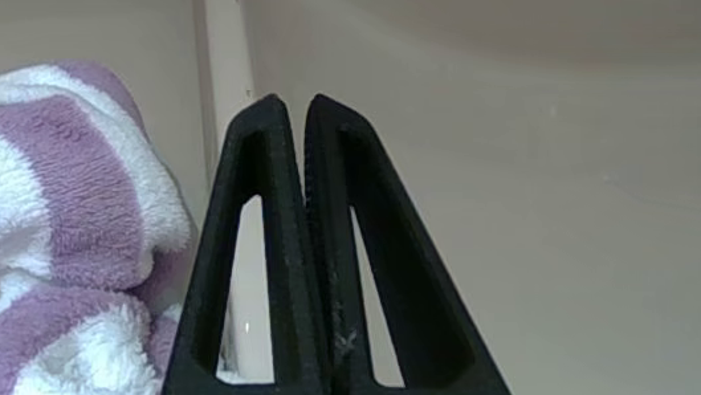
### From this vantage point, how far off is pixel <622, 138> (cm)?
46.1 cm

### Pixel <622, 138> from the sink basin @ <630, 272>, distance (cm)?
8.5 cm

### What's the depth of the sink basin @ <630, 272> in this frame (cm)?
40.6 cm

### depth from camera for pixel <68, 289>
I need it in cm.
21.8 cm

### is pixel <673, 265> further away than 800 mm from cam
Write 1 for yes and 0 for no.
0

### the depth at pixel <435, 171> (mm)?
441 mm

